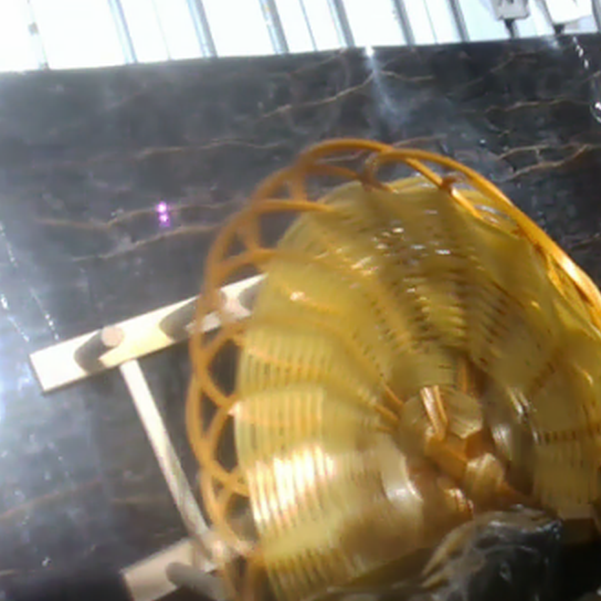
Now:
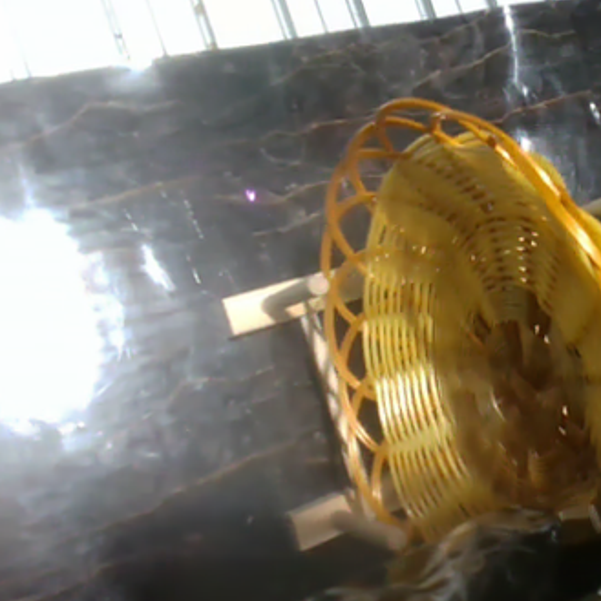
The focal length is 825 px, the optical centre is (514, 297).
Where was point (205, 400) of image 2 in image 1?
[2, 435]
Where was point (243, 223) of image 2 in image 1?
[61, 248]
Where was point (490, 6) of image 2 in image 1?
[347, 46]
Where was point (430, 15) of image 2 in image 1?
[283, 50]
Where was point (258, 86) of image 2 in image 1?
[90, 109]
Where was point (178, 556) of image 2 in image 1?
out of view
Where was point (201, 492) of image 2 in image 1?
out of view
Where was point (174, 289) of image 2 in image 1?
out of view
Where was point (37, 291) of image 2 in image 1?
out of view
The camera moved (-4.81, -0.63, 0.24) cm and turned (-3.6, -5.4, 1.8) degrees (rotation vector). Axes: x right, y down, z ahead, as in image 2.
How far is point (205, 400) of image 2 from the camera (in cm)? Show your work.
Match in image 1: (2, 435)
Lens distortion: small
Without the rotation = (2, 435) rotated by (3.6, 5.4, -1.8) degrees = (111, 390)
Parallax in x = 111 − 205 = -94 px
Pixels from centre = 111 − 514 = -403 px
Depth = (focal length × move right − pixels from centre × move ahead) / parallax = (825 × (-4.81) − (-403) × 0.24) / (-94) = (-3968.25 − (-96.72)) / (-94) = -3871.53 / (-94) = 41.2 cm
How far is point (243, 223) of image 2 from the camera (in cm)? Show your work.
Match in image 1: (61, 248)
Lens distortion: small
Without the rotation = (61, 248) rotated by (3.6, 5.4, -1.8) degrees = (154, 212)
Parallax in x = 154 − 243 = -89 px
Pixels from centre = 154 − 514 = -360 px
Depth = (focal length × move right − pixels from centre × move ahead) / parallax = (825 × (-4.81) − (-360) × 0.24) / (-89) = (-3968.25 − (-86.4)) / (-89) = -3881.85 / (-89) = 43.6 cm
